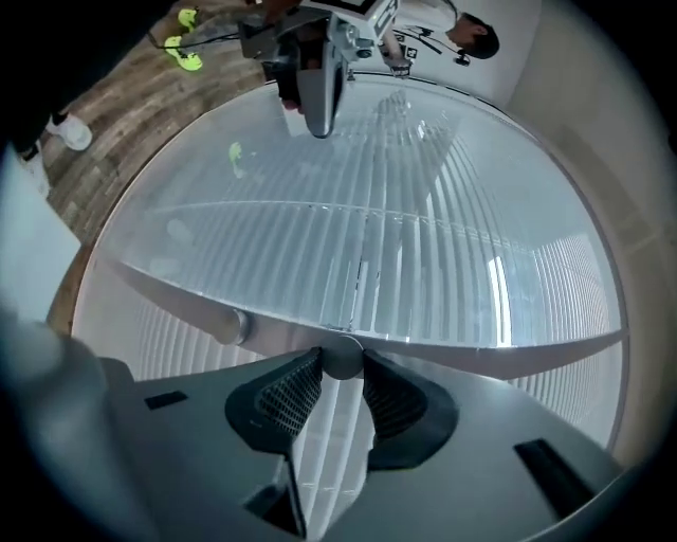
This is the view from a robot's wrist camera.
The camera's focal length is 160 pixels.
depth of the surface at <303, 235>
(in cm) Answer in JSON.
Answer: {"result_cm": 17.4}
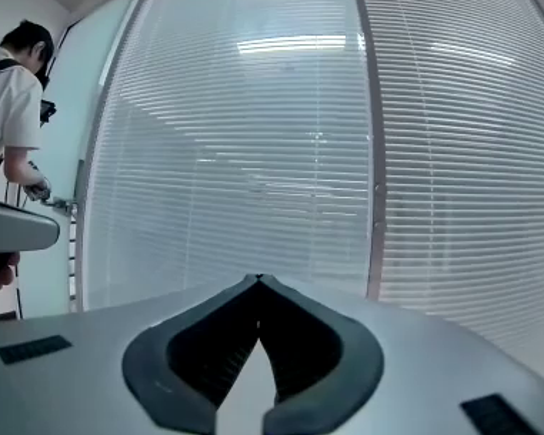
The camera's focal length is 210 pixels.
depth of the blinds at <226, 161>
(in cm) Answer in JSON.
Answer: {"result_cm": 60.7}
